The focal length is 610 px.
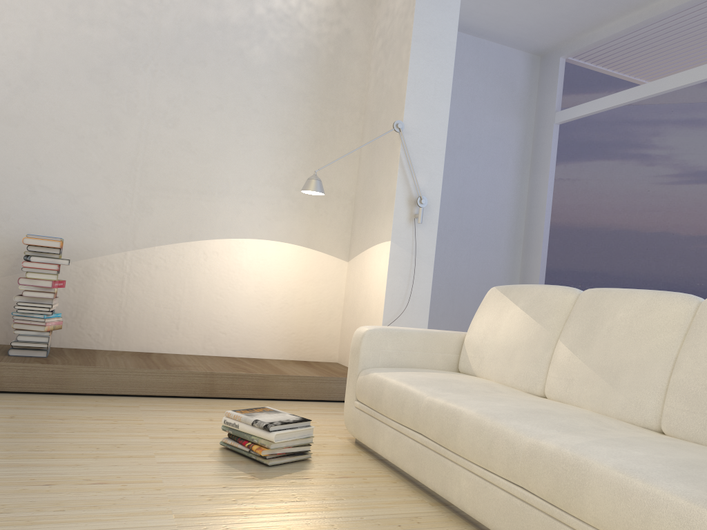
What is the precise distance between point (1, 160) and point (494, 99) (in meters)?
4.86

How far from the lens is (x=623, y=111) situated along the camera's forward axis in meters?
9.48

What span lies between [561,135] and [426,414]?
28.1ft

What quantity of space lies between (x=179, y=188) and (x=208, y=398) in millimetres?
1495

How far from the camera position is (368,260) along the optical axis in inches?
173

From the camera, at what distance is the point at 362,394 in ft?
9.48

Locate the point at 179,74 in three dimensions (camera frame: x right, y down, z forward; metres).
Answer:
(-1.21, -1.32, 4.25)

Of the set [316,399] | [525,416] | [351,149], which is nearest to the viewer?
[525,416]

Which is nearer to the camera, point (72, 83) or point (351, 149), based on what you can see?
point (72, 83)

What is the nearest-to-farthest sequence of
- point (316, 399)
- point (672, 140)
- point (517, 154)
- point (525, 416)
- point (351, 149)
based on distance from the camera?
point (525, 416) → point (316, 399) → point (351, 149) → point (517, 154) → point (672, 140)

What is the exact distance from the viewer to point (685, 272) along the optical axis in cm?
892

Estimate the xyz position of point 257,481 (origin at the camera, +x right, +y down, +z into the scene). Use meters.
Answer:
(-0.36, 0.80, 2.26)

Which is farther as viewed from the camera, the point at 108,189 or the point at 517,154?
the point at 517,154

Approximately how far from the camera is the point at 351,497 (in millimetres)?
2187

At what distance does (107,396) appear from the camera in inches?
135

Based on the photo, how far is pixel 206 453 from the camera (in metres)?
2.55

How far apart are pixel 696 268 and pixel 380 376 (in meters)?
7.79

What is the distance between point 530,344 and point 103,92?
3.16m

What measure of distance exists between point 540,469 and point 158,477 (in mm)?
1320

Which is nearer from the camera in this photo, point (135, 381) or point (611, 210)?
point (135, 381)

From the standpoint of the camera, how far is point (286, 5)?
4.54 metres

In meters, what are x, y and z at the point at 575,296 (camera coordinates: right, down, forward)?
(0.97, 0.14, 2.68)

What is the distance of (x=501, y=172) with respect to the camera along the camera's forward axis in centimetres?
674
